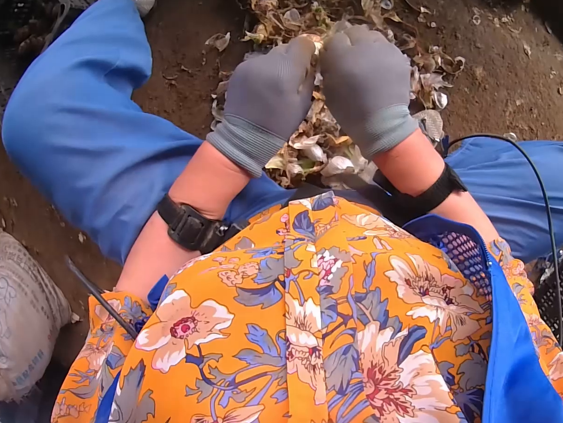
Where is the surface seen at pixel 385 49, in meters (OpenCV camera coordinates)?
(0.090, -0.157, 0.229)

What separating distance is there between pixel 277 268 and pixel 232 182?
12.6 centimetres

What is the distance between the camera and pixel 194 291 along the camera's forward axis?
0.154 m

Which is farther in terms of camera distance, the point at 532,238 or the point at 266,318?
the point at 532,238

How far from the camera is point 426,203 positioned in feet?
0.852

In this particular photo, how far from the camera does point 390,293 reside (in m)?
0.157

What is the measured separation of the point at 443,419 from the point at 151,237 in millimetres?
277

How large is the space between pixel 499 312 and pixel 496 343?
0.018m

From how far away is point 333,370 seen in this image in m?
0.136

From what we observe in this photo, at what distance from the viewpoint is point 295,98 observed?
0.236 m

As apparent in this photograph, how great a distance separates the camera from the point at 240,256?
186 millimetres

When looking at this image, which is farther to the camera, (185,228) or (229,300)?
(185,228)

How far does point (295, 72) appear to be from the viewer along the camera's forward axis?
0.723 feet

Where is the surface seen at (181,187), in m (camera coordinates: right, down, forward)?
(-0.099, -0.024, 0.269)

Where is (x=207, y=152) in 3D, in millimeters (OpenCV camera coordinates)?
(-72, -56, 263)

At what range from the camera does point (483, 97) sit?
20.00 inches

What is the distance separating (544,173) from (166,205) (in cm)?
42.6

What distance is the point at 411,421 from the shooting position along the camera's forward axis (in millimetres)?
101

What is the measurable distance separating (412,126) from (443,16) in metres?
0.442

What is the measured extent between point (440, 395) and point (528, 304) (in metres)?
0.196
